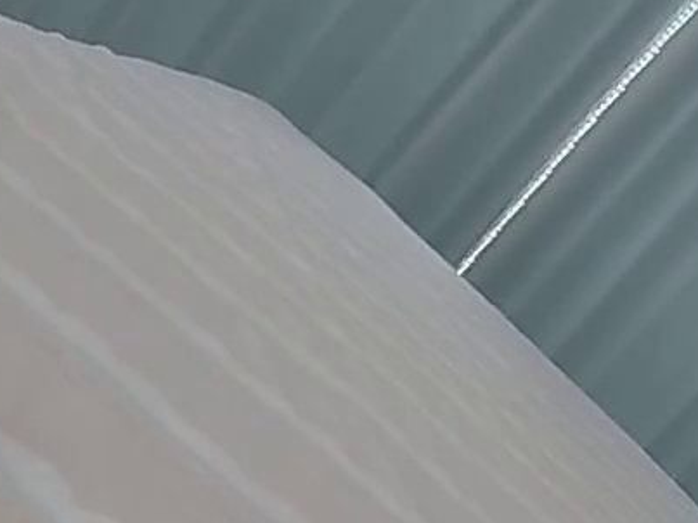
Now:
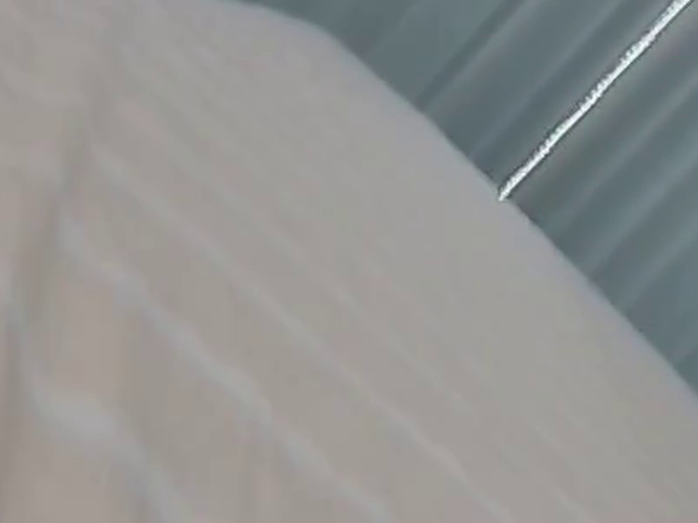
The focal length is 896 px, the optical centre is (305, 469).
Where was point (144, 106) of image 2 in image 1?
[28, 168]
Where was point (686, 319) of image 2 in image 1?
[656, 393]
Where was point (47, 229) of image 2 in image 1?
out of view
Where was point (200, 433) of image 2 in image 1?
out of view
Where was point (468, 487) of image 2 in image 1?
out of view
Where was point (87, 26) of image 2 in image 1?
out of view
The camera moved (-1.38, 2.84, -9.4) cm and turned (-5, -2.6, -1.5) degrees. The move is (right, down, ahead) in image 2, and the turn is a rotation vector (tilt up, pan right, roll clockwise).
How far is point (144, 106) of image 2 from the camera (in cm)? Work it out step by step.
Match in image 1: (28, 168)
Lens distortion: too large to triangulate
Estimated depth: about 45.7 cm
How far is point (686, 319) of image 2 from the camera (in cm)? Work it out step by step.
Match in image 1: (656, 393)
Lens distortion: too large to triangulate
Estimated depth: about 137.6 cm
